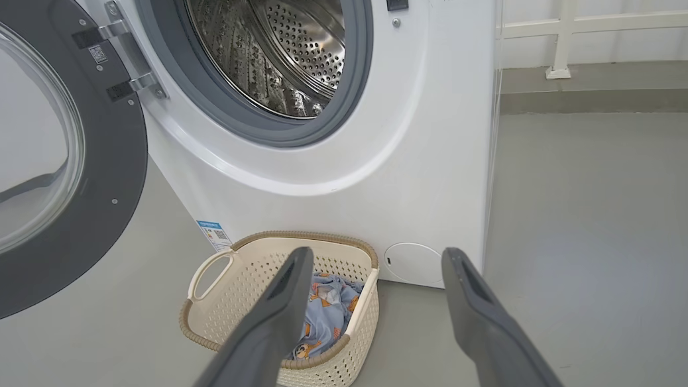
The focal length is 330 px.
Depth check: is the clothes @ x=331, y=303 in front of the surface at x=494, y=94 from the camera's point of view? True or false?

false

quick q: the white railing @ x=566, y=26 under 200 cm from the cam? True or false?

true

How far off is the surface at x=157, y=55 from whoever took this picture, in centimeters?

It's roughly 47.0 cm from the lens.

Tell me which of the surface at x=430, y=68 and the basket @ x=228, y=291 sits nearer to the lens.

The surface at x=430, y=68 is closer.

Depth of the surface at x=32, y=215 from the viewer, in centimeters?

42.7 cm, roughly.

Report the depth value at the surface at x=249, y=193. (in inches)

I'd say 22.2 in.

